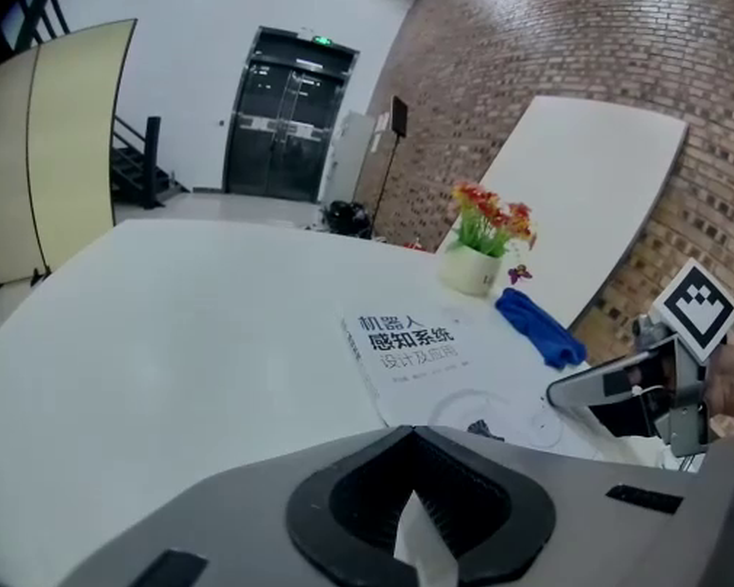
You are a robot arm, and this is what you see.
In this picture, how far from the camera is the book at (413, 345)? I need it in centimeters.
21.2 centimeters
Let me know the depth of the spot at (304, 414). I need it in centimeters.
13.0 centimeters
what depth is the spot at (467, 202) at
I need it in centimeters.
32.9 centimeters
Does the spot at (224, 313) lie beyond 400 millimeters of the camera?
Nope
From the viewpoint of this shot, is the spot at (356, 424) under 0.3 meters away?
Yep
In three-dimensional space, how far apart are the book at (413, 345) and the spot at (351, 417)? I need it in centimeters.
10.2 centimeters
